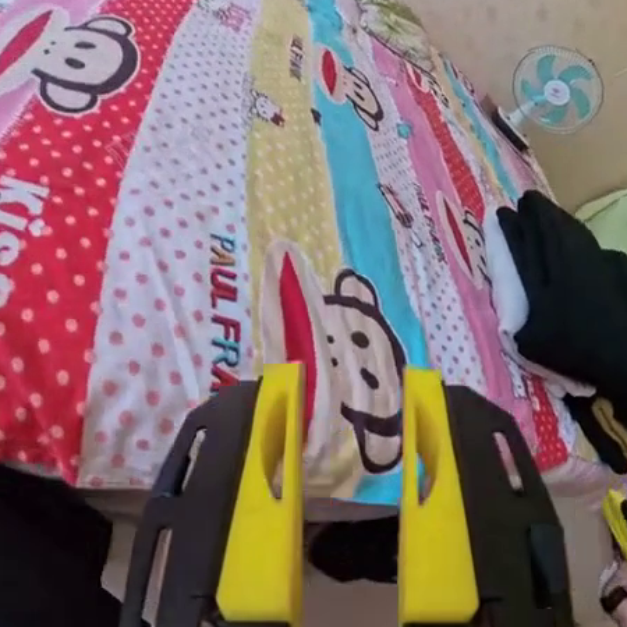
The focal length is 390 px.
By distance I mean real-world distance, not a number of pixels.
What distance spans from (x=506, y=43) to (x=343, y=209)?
5.168 ft

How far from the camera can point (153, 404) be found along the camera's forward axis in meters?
0.252

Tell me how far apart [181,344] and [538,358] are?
53.0 centimetres

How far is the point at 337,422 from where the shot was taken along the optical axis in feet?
1.075

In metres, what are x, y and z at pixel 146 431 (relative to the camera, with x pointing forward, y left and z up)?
(0.248, 0.115, -0.076)

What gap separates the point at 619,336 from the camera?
1.700 ft

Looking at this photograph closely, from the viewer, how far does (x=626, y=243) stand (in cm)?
174.4

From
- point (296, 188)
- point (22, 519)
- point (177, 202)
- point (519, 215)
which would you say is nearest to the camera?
point (22, 519)

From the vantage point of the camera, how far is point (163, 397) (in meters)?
0.257

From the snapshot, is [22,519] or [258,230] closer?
[22,519]

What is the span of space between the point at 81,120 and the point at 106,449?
0.961 ft

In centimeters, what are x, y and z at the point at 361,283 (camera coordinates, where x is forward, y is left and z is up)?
(43.7, -5.3, 3.4)

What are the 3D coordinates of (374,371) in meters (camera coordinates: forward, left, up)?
(0.375, -0.059, -0.056)

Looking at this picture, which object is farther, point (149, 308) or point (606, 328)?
point (606, 328)

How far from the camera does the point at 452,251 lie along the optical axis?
2.058 ft

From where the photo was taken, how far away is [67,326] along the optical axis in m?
0.233

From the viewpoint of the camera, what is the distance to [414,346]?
43.6cm

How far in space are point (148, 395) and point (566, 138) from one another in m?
2.239

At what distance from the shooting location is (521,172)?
1266 mm

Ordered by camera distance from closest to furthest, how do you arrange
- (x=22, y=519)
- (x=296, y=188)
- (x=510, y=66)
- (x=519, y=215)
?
1. (x=22, y=519)
2. (x=296, y=188)
3. (x=519, y=215)
4. (x=510, y=66)

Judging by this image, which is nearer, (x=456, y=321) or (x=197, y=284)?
(x=197, y=284)

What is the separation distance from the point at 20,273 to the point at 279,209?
0.257 m

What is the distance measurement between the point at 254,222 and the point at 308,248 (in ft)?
0.209
